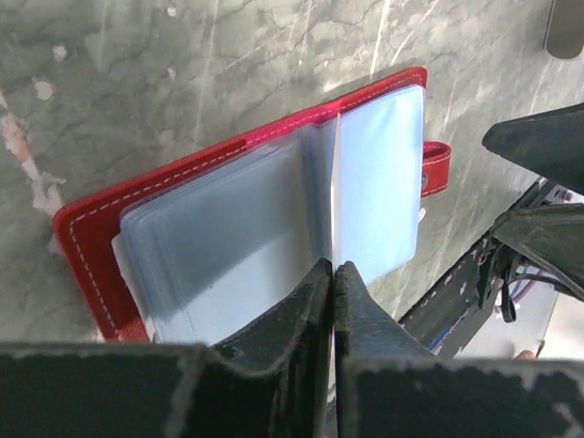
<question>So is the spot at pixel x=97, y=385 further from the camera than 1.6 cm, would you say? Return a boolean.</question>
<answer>True</answer>
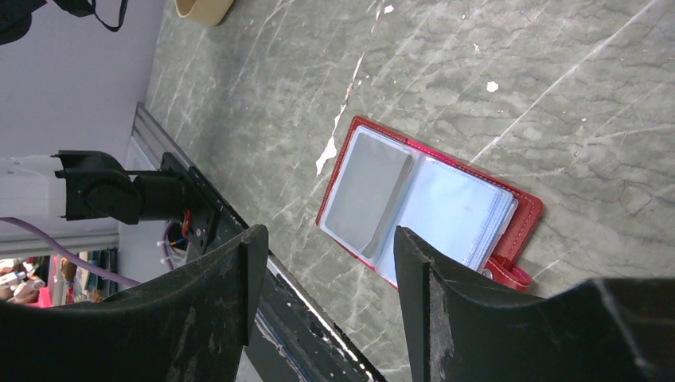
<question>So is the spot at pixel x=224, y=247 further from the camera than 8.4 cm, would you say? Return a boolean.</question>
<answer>True</answer>
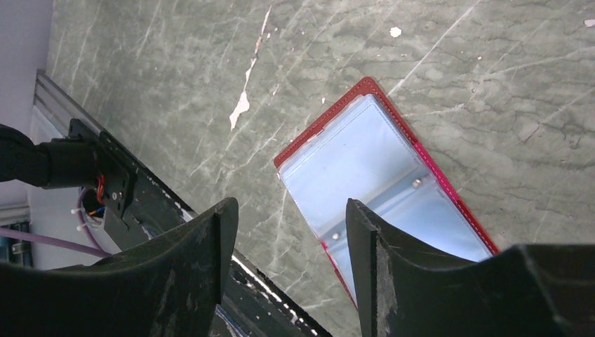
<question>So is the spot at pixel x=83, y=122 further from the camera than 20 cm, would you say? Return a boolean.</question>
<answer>True</answer>
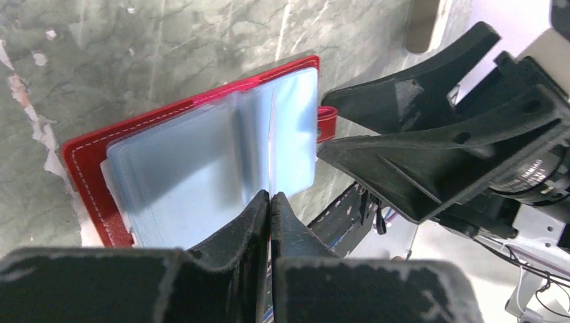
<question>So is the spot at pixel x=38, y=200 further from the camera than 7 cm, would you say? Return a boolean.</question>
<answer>True</answer>
